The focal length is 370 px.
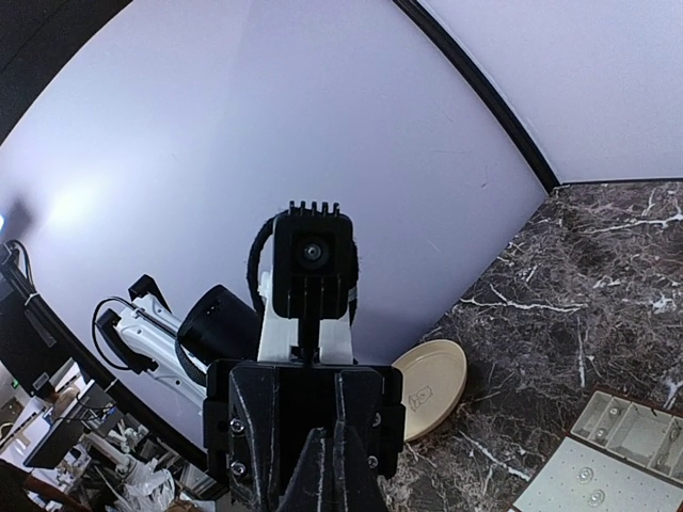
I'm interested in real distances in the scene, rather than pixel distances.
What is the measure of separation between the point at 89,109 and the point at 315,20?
0.494 m

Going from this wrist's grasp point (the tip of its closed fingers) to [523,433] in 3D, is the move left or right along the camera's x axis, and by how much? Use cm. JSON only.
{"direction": "right", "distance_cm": 22.3}

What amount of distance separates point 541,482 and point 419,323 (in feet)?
1.580

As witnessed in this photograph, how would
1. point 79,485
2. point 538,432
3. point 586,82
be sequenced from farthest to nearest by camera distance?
1. point 79,485
2. point 586,82
3. point 538,432

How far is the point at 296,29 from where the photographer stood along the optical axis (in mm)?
636

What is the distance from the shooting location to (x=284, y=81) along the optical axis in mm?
646

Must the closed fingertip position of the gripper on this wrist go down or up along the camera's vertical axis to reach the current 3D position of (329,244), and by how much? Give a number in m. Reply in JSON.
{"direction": "up", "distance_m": 0.057}

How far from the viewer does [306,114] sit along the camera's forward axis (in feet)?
2.166

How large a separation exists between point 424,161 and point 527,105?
263 mm

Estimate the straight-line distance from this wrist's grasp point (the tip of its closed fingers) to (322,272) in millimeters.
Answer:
86

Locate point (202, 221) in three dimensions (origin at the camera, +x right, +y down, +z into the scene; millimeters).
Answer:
(-240, -66, 651)

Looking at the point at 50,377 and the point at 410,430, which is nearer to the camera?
the point at 410,430

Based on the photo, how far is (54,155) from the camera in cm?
58.0

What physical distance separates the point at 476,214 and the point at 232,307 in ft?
2.065

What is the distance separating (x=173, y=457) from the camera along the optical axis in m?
1.037

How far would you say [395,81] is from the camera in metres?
0.681

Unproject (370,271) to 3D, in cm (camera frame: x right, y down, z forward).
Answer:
(7.7, 2.9, 71.2)

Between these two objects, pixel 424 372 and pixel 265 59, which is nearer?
pixel 424 372

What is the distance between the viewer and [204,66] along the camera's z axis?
2.021 feet

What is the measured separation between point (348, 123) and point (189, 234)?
36.9cm

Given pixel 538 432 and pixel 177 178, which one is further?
pixel 177 178

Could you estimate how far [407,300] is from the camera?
28.77 inches

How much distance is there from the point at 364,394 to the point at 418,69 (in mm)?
723

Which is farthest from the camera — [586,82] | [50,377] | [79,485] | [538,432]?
[79,485]

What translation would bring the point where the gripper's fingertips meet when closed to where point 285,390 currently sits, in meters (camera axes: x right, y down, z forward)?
(-0.022, 0.011, 0.070)

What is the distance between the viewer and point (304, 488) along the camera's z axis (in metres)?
0.064

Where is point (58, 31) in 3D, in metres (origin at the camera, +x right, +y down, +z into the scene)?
(-0.614, -0.506, 0.552)
